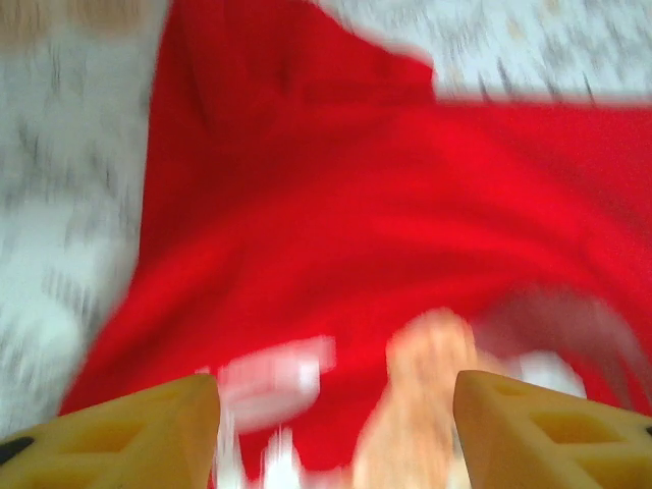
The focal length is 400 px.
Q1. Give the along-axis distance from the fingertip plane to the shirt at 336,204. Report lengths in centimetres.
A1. It's 11.4 centimetres.

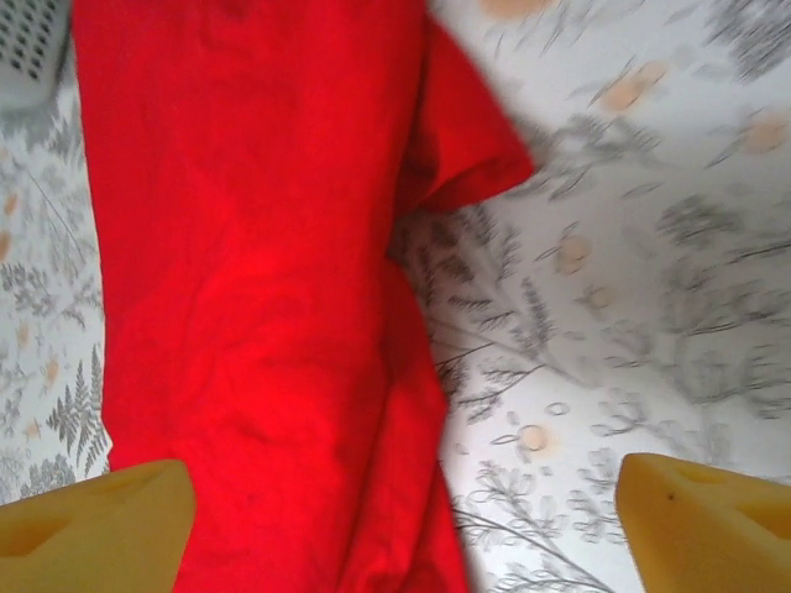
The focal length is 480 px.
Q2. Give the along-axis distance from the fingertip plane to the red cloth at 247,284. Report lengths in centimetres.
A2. It's 10.2 centimetres.

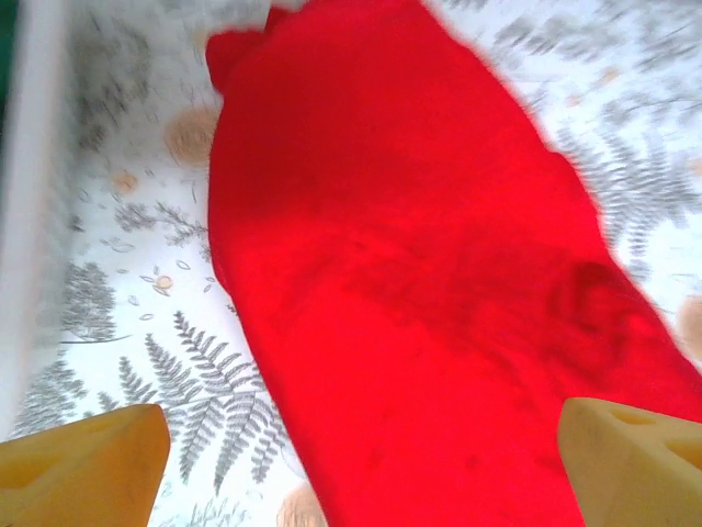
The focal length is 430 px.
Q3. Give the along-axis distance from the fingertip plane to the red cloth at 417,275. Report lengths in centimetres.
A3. It's 16.0 centimetres.

